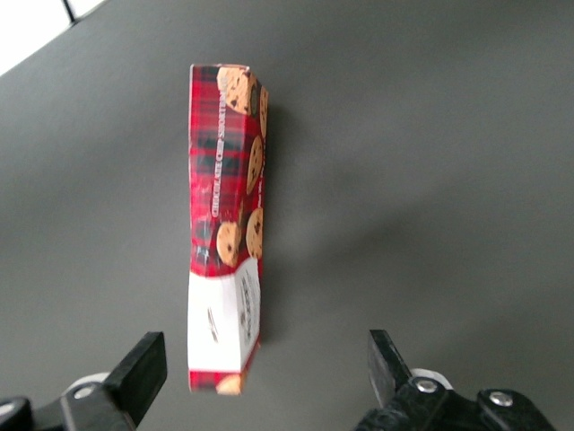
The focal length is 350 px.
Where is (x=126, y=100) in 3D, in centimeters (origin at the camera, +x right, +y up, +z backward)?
(-14.9, 11.0, -31.6)

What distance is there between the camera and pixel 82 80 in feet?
1.04

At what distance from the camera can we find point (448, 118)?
30.8 centimetres

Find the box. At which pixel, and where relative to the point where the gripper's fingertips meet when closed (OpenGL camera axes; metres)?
(224,224), offset (-0.032, 0.049, -0.076)

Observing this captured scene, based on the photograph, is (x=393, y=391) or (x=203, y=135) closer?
(x=393, y=391)

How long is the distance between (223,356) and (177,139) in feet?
0.63

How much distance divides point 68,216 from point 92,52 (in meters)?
0.15

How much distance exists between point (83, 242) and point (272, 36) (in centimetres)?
26.0

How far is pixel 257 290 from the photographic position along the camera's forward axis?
0.31 meters

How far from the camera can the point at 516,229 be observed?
0.32 metres

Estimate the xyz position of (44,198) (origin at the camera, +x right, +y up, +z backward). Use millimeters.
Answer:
(-233, 20, -328)

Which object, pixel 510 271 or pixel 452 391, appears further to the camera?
pixel 510 271

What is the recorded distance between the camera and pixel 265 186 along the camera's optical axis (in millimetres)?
320

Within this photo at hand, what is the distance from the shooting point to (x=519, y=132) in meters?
0.31

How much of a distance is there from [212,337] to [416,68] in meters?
0.28

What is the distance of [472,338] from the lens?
328 millimetres

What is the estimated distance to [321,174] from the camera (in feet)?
1.04

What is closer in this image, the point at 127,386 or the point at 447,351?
the point at 127,386
